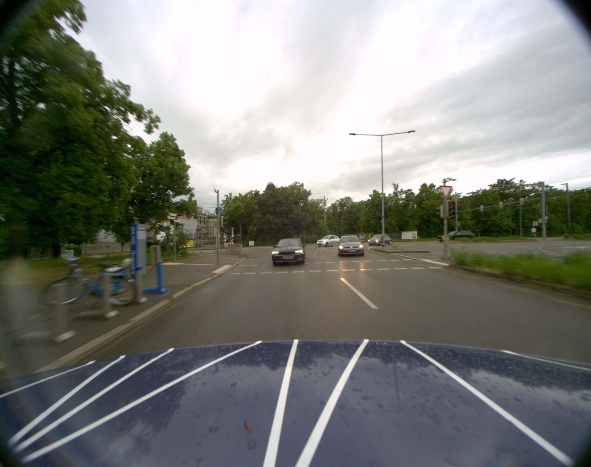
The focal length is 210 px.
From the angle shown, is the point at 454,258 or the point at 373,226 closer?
the point at 454,258

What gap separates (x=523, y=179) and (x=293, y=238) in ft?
190

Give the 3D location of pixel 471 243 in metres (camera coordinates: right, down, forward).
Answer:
(22.45, 0.96, 26.65)

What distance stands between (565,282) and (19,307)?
500 inches

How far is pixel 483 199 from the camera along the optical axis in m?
46.8

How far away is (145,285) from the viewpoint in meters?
6.82

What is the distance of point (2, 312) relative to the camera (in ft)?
14.2

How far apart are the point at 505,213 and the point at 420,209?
19020 mm

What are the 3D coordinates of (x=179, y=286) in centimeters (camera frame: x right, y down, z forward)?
(-382, 164, 676)

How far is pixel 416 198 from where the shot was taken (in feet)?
149

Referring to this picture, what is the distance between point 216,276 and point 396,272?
24.7ft

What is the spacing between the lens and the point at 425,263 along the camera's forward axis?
34.7 feet

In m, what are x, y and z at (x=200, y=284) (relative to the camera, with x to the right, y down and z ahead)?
(-3.30, 1.68, 7.13)

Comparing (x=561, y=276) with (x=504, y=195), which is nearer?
(x=561, y=276)

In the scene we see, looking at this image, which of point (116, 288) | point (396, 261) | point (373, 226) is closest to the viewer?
point (116, 288)

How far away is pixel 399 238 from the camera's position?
47507 millimetres

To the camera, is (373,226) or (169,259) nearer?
(169,259)

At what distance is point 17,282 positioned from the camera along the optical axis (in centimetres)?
671

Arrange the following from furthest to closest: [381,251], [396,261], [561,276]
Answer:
[381,251] → [396,261] → [561,276]

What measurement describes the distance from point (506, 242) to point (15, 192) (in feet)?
131

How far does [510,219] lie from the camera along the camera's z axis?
146ft

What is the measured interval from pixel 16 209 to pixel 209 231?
74.9 meters

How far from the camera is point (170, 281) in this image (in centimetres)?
760
